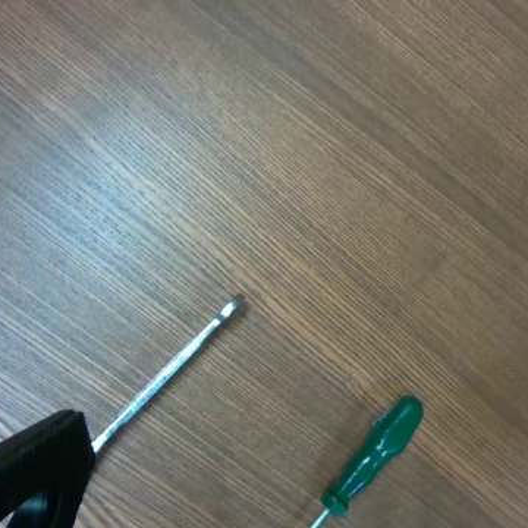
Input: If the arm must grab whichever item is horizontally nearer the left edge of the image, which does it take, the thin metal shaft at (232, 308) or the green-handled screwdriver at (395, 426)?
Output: the thin metal shaft
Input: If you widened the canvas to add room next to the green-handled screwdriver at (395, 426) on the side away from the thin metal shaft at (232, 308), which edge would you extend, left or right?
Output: right
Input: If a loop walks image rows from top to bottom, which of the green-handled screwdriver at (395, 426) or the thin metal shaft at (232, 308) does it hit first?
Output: the thin metal shaft
